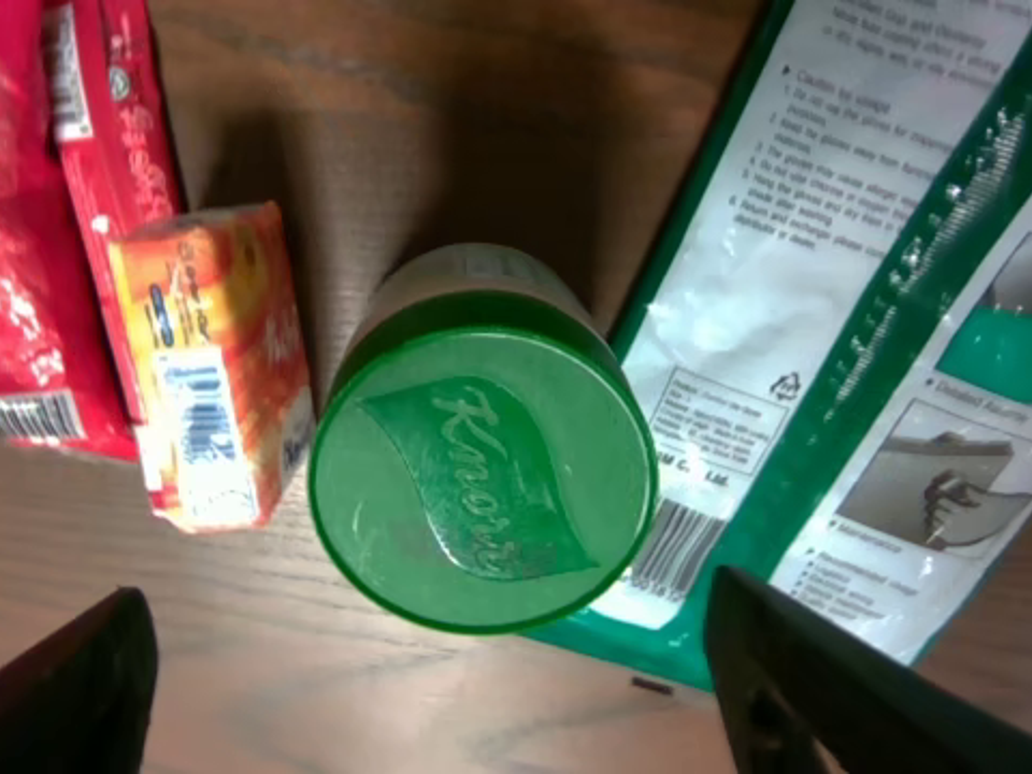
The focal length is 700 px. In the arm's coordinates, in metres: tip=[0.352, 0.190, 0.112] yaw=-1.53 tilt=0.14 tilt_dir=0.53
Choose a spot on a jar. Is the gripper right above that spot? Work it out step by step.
Jar: pixel (484, 495)
Going straight down, the gripper lands at: (421, 547)
Gap right in the picture: about 0.010 m
Gap up in the picture: about 0.010 m
Picture right, in the arm's axes = (cos(yaw), sin(yaw)) = (cos(-1.53), sin(-1.53)) = (0.041, -0.999)
Picture up, in the arm's axes = (-sin(yaw), cos(yaw)) = (0.999, 0.041)
Move = gap right * picture right + gap up * picture up = 0.010 * (0.041, -0.999) + 0.010 * (0.999, 0.041) = (0.010, -0.010) m
Goal = tip + move = (0.352, 0.190) + (0.010, -0.010) = (0.362, 0.180) m
Distance to move = sqrt(0.010^2 + (-0.010)^2) = 0.014 m
Lined up (within 0.02 m)? 0.014 < 0.02, so yes
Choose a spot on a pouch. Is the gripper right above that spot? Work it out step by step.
Pouch: pixel (850, 366)
Going straight down, the gripper lands at: (421, 547)
Gap right in the picture: about 0.112 m
Gap up in the picture: about 0.010 m
Picture right, in the arm's axes = (cos(yaw), sin(yaw)) = (cos(-1.53), sin(-1.53)) = (0.041, -0.999)
Picture up, in the arm's axes = (-sin(yaw), cos(yaw)) = (0.999, 0.041)
Move = gap right * picture right + gap up * picture up = 0.112 * (0.041, -0.999) + 0.010 * (0.999, 0.041) = (0.015, -0.111) m
Goal = tip + move = (0.352, 0.190) + (0.015, -0.111) = (0.367, 0.079) m
Distance to move = sqrt(0.015^2 + (-0.111)^2) = 0.112 m
Lined up (within 0.02 m)? 0.112 >= 0.02, so no
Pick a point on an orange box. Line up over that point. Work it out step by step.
Orange box: pixel (222, 366)
Going straight down, the gripper lands at: (421, 547)
Gap right in the picture: about -0.048 m
Gap up in the picture: about 0.018 m
Picture right, in the arm's axes = (cos(yaw), sin(yaw)) = (cos(-1.53), sin(-1.53)) = (0.041, -0.999)
Picture up, in the arm's axes = (-sin(yaw), cos(yaw)) = (0.999, 0.041)
Move = gap right * picture right + gap up * picture up = -0.048 * (0.041, -0.999) + 0.018 * (0.999, 0.041) = (0.016, 0.049) m
Goal = tip + move = (0.352, 0.190) + (0.016, 0.049) = (0.368, 0.239) m
Distance to move = sqrt(0.016^2 + 0.049^2) = 0.052 m
Lined up to begin with (within 0.02 m)? 0.052 >= 0.02, so no
